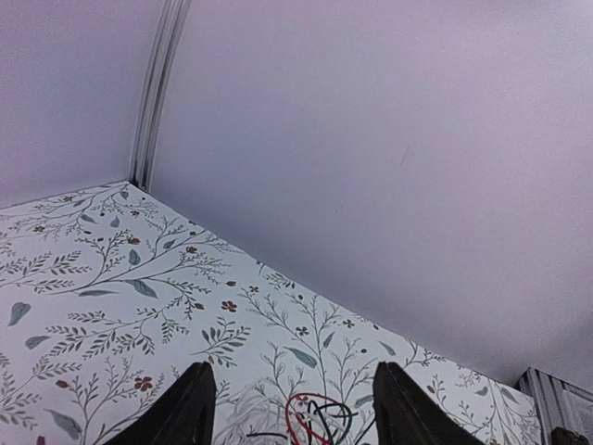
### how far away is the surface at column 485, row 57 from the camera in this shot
about 28.3 cm

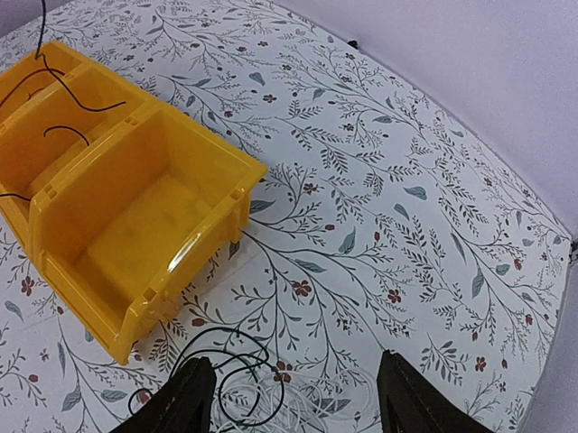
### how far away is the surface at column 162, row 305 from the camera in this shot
about 18.8 cm

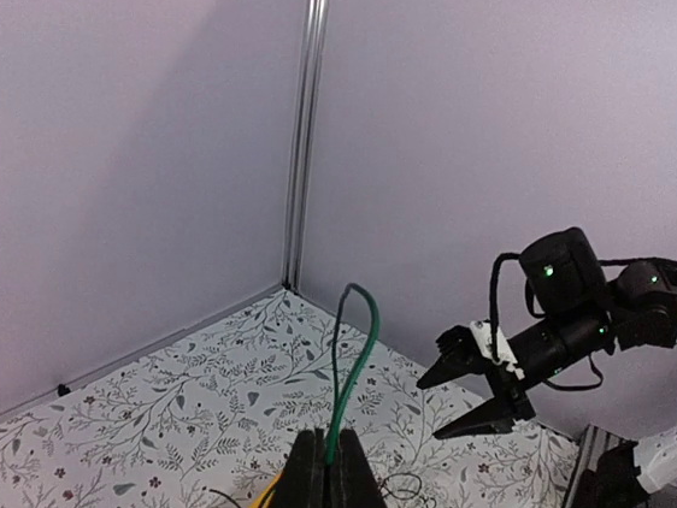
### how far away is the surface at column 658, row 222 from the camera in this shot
about 47.7 cm

